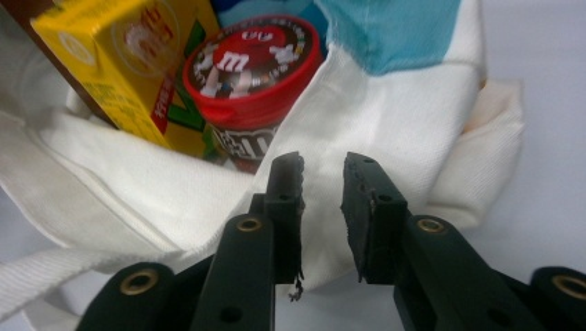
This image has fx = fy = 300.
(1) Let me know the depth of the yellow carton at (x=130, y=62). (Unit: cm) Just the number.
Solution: 13.5
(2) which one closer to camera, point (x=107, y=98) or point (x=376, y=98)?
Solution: point (x=376, y=98)
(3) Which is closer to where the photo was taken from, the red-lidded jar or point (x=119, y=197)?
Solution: red-lidded jar
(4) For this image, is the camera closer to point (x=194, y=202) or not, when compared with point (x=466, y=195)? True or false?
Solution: false
